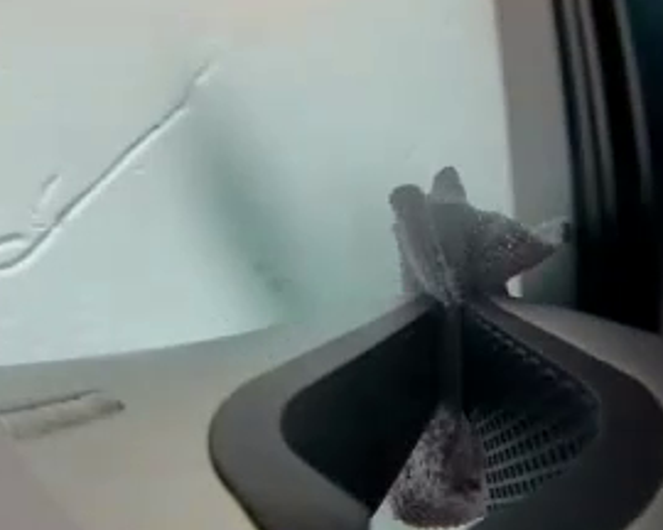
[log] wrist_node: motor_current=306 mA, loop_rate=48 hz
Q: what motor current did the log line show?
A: the log line showed a motor current of 306 mA.
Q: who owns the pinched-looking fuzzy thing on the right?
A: can't tell from the photo
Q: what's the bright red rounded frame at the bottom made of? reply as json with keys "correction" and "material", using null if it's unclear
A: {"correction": "the rounded frame at the bottom is dark grey or black, not bright red", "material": null}
Q: the depth at the surface at (187, 337)? Answer in a sentence.
A: It's 19.0cm away.
Q: Which lies at a shorter distance from the camera: the small grey cloth near (467, 231) or the surface at (293, 202)? Answer in a sentence.
A: It looks like the small grey cloth near (467, 231) is nearer.
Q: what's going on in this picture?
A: a grey, rough-textured piece of what looks like cloth sits at a dark rounded frame with a grid-like inside, in front of a pale greenish surface with a thin wavy line on it.
